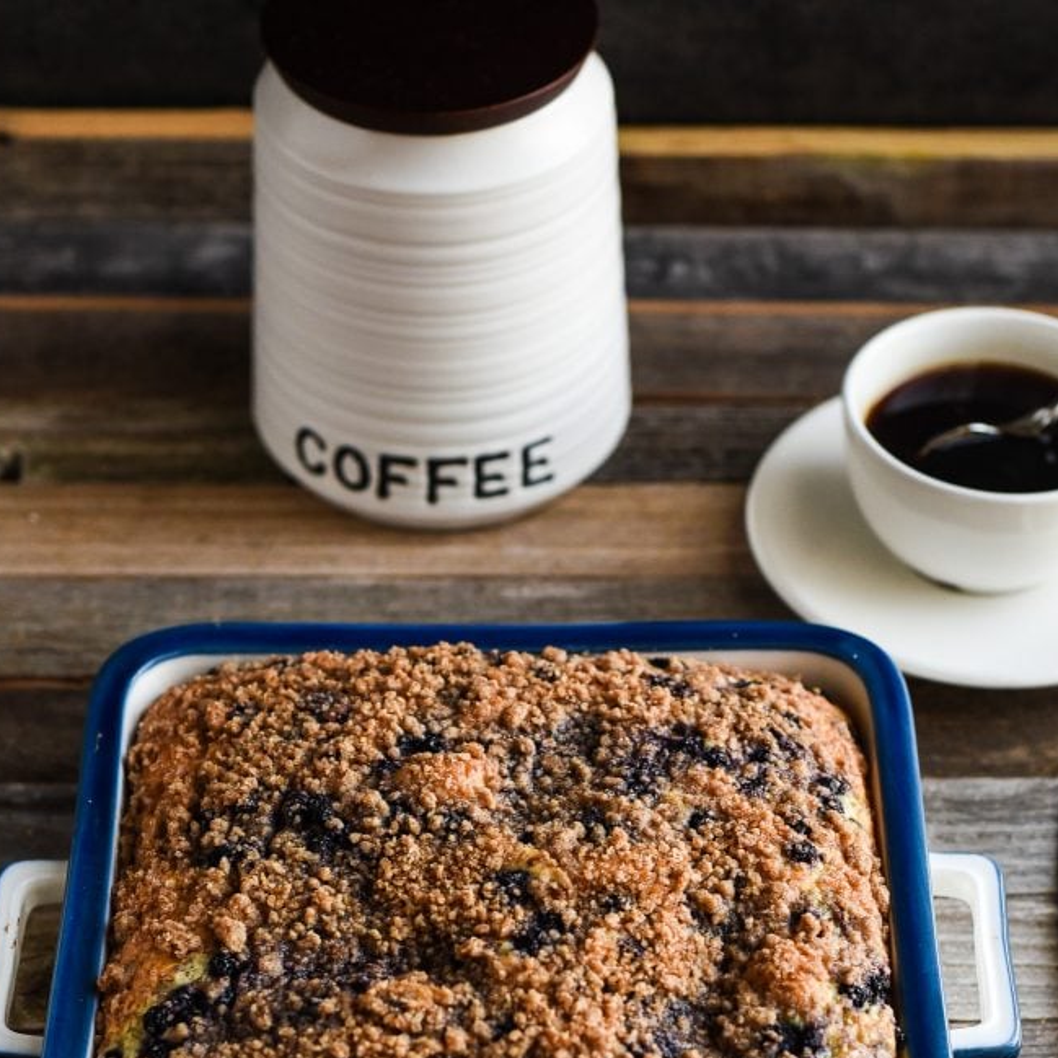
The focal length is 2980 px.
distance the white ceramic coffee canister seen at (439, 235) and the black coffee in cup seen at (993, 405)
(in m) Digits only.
0.20
